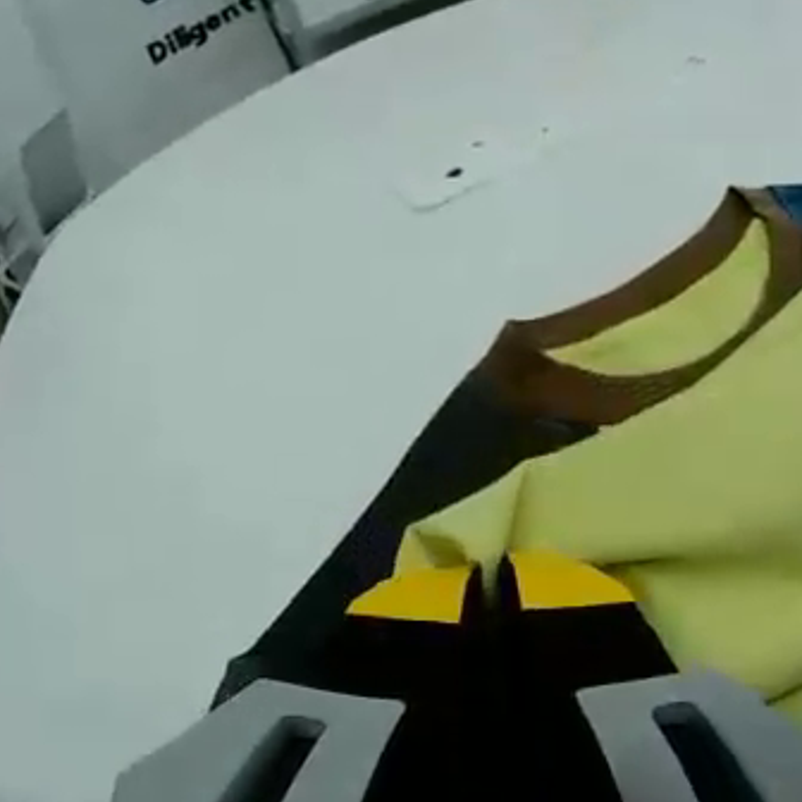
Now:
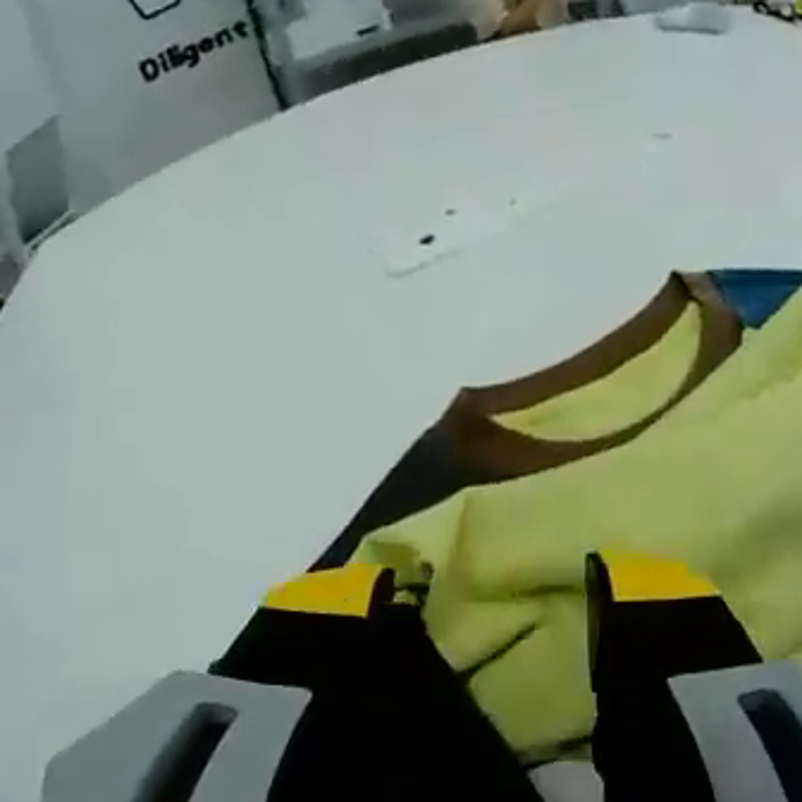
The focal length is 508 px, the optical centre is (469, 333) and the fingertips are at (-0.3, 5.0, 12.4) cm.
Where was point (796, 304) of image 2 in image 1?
out of view
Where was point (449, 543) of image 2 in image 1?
[503, 530]
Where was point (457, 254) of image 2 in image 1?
[485, 185]
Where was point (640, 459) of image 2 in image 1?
[719, 403]
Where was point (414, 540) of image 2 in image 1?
[456, 534]
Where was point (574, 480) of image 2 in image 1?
[648, 434]
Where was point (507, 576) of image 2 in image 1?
[580, 547]
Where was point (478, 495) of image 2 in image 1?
[537, 467]
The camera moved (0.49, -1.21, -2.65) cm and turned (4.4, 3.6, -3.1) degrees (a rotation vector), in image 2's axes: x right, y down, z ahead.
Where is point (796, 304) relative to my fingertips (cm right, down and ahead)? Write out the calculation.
Match in image 1: out of view, so can't triangulate
Estimated depth ~ 17.8 cm
Right of the camera ~ 13.5 cm
Down from the camera ~ -1.2 cm
Offset = (right, down, depth) - fingertips = (13.5, -1.2, 17.8) - (-0.3, 5.0, 12.4) = (13.8, -6.2, 5.4) cm
Between the fingers? no
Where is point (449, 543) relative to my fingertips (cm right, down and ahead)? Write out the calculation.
Match in image 1: (503, 530)
Lens distortion: too large to triangulate
Estimated depth ~ 13.6 cm
Right of the camera ~ -0.6 cm
Down from the camera ~ 6.0 cm
Offset = (right, down, depth) - fingertips = (-0.6, 6.0, 13.6) - (-0.3, 5.0, 12.4) = (-0.3, 1.0, 1.2) cm
Between the fingers? maybe
